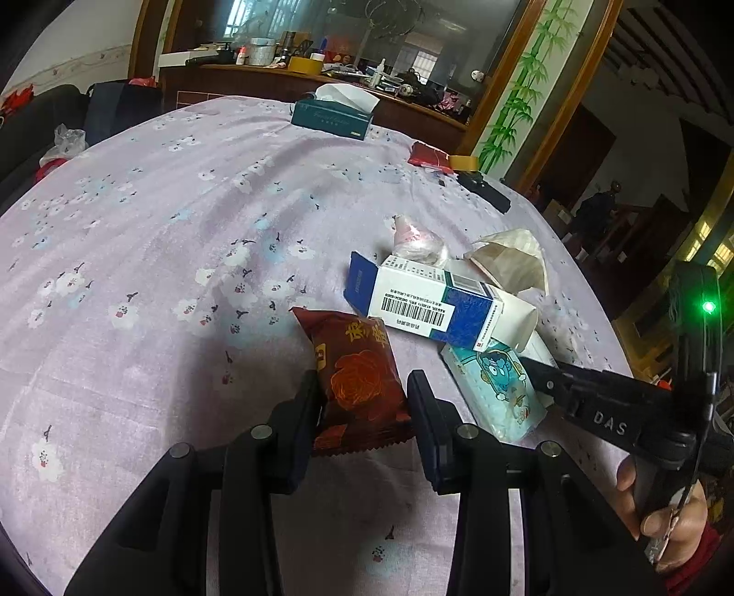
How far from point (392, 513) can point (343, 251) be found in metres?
0.187

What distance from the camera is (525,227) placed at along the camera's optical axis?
45.6 cm

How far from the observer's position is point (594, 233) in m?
2.143

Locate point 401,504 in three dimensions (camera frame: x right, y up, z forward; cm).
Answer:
(1.8, -9.7, 11.2)

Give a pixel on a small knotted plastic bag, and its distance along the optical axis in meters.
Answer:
[417, 242], 0.187 meters

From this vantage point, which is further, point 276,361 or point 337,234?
point 337,234

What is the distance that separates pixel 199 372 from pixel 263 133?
1.302ft

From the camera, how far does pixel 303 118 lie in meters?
0.433

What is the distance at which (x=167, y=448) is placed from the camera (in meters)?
0.092

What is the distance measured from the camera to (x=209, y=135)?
319mm

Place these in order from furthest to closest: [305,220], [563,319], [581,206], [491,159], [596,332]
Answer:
[581,206] → [491,159] → [596,332] → [563,319] → [305,220]

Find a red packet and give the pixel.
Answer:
[429,157]

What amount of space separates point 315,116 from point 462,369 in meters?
0.493

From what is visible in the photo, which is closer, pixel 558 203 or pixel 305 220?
pixel 305 220

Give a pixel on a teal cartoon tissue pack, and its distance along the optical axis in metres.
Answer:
(497, 389), 0.151 metres

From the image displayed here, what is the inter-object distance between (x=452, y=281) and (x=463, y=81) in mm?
972

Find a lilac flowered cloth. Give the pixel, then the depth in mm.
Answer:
(184, 230), 175 mm

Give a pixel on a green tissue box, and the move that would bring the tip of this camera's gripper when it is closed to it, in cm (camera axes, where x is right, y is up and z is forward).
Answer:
(334, 118), offset (-5.6, 37.6, 30.0)

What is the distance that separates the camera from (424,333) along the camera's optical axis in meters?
0.165

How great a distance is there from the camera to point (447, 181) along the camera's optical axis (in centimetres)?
45.5

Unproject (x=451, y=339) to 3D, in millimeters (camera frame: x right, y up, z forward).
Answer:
(52, -21, 163)

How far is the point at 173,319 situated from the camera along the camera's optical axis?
0.436ft

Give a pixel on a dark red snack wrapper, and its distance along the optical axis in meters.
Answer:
[358, 379], 0.106 meters
